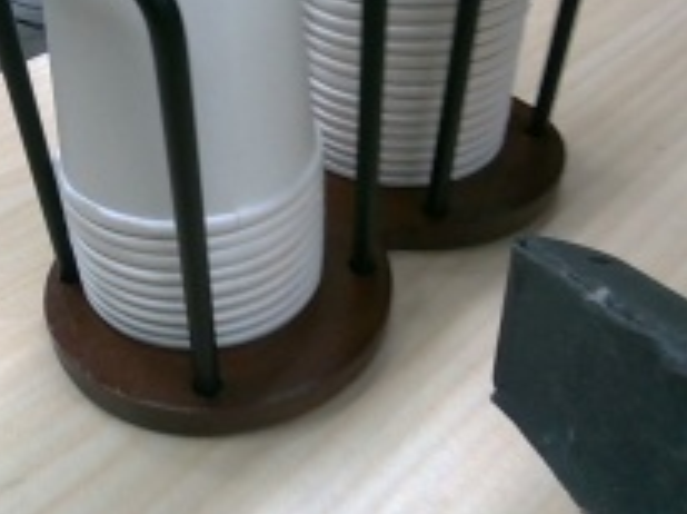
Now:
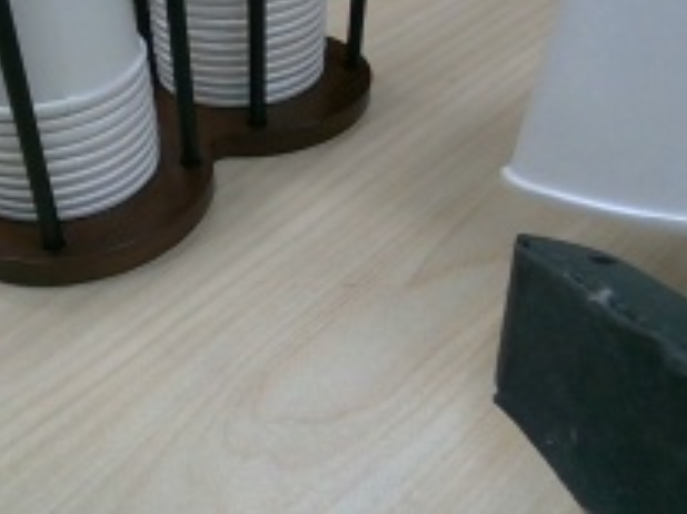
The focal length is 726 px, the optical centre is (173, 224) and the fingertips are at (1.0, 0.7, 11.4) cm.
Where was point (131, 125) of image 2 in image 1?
[304, 234]
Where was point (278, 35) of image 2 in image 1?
[476, 102]
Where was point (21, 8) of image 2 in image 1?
[201, 108]
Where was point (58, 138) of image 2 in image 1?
[222, 257]
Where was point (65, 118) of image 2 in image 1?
[232, 234]
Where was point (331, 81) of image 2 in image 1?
[517, 153]
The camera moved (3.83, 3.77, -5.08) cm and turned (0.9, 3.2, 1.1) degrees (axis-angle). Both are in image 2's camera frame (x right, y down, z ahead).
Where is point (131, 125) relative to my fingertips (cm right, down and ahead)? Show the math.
In image 1: (304, 234)
Lens distortion: small
Corrected for the turn = (304, 234) rotated by (-0.9, -3.2, -1.1) degrees = (263, 243)
Disparity in x = 263 - 131 = 132 px
Pixels from centre = 263 - 173 = 90 px
Depth = (focal length · move right - pixels from centre · move ahead) / disparity = (726 · 3.83 - 90 · (-5.08)) / 132 = (2780.58 - (-457.2)) / 132 = 3237.78 / 132 = 24.5 cm
Right of the camera = (x - centre x) · depth / focal length = (131 - 173) · 24.5 / 726 = -1.4 cm
Down from the camera = (y - centre y) · depth / focal length = (125 - 224) · 24.5 / 726 = -3.3 cm
Offset = (right, down, depth) - fingertips = (-1.4, -3.3, 24.5) - (1.0, 0.7, 11.4) = (-2.4, -4.0, 13.1) cm
Between the fingers? no
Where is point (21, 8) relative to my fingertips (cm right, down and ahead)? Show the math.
In image 1: (201, 108)
Lens distortion: small
Corrected for the turn = (201, 108) rotated by (-0.9, -3.2, -1.1) degrees = (158, 120)
Disparity in x = 158 - 21 = 137 px
Pixels from centre = 158 - 173 = -15 px
Depth = (focal length · move right - pixels from centre · move ahead) / disparity = (726 · 3.83 - (-15) · (-5.08)) / 137 = (2780.58 - 76.2) / 137 = 2704.38 / 137 = 19.7 cm
Right of the camera = (x - centre x) · depth / focal length = (21 - 173) · 19.7 / 726 = -4.1 cm
Down from the camera = (y - centre y) · depth / focal length = (8 - 224) · 19.7 / 726 = -5.9 cm
Offset = (right, down, depth) - fingertips = (-4.1, -5.9, 19.7) - (1.0, 0.7, 11.4) = (-5.1, -6.6, 8.3) cm
Between the fingers? no
